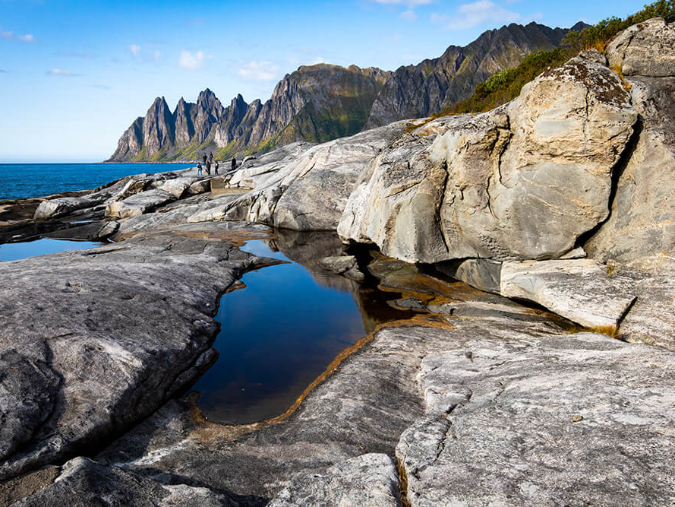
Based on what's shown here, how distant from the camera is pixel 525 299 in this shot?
57.9 ft

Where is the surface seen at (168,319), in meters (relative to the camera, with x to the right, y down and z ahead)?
(-6.11, 2.39, 14.88)

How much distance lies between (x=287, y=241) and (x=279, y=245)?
1.44 meters

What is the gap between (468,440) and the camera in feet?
24.5

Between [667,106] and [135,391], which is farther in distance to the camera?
[667,106]

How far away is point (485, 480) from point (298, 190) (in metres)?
35.7

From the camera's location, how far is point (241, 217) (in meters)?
42.1

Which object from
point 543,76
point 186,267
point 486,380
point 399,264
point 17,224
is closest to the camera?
point 486,380

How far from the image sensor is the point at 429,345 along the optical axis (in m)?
14.8

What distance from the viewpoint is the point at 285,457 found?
8.86 metres

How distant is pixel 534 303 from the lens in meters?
17.6

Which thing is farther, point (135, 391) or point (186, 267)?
point (186, 267)

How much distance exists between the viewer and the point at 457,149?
68.1ft

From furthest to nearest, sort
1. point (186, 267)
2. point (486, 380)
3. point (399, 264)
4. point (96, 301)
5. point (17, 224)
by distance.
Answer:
point (17, 224), point (399, 264), point (186, 267), point (96, 301), point (486, 380)

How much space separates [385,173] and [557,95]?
377 inches

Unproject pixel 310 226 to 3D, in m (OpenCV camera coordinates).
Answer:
(-2.56, -2.54, 38.45)

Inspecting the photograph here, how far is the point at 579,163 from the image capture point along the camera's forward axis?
55.9 feet

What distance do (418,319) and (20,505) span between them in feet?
47.4

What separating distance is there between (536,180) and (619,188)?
10.0ft

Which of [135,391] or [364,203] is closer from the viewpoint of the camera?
[135,391]

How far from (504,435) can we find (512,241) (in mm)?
13323

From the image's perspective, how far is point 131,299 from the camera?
15.1m

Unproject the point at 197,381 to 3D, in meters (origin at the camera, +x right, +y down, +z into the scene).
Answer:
(-4.48, 4.09, 13.19)
